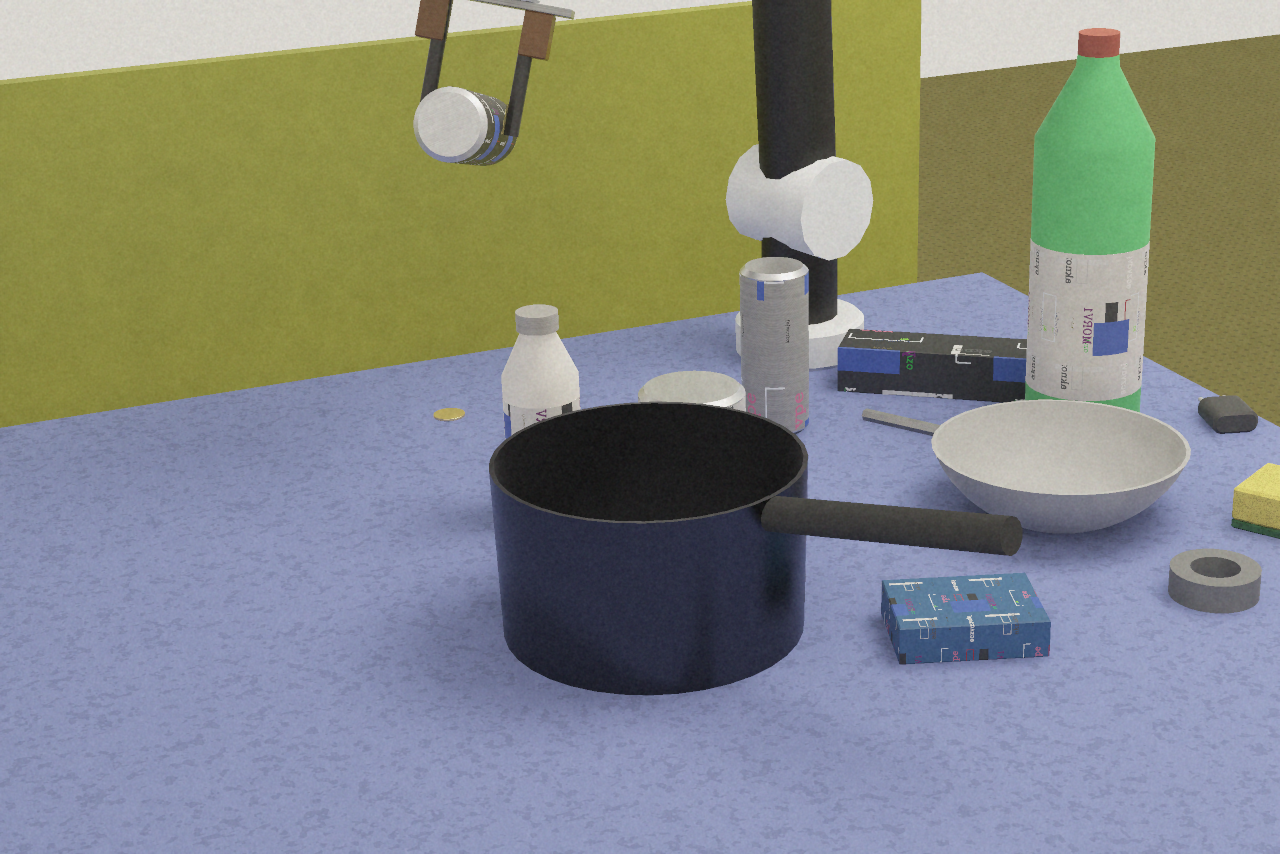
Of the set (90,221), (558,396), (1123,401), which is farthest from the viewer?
(90,221)

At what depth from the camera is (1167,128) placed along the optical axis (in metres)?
5.97

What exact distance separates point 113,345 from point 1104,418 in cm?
88.7

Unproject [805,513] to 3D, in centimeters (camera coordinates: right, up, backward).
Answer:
(9.7, -5.1, -124.2)

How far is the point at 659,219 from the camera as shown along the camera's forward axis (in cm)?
206.8

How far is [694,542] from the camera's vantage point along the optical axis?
124.7 cm

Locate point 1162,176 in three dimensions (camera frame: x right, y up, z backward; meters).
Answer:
(1.352, 0.648, -5.497)

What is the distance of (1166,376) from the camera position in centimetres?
176.4

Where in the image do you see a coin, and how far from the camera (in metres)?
[449,414], 1.730 metres

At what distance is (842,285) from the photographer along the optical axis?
216.9 cm

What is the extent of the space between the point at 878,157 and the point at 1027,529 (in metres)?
0.73

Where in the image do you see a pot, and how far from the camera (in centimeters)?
(676, 572), 125.1 centimeters

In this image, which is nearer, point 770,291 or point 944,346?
point 770,291

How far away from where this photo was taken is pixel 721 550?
1255 millimetres

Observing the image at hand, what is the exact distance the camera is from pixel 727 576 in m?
1.26

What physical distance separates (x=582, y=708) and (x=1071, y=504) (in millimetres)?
377

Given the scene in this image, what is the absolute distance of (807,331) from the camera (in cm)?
164.7

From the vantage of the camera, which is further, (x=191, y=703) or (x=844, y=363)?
(x=844, y=363)

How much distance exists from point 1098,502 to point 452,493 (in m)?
0.47
